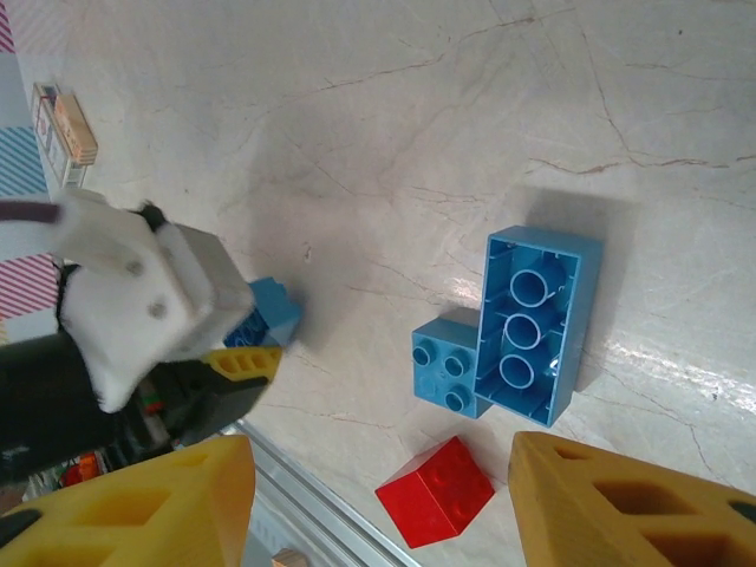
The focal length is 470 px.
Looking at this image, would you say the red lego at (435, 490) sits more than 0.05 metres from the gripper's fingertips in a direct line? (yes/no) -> yes
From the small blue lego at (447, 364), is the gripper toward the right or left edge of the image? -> left
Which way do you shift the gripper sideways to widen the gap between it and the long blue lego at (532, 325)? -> left
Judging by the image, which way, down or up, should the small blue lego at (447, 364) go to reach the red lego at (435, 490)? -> down
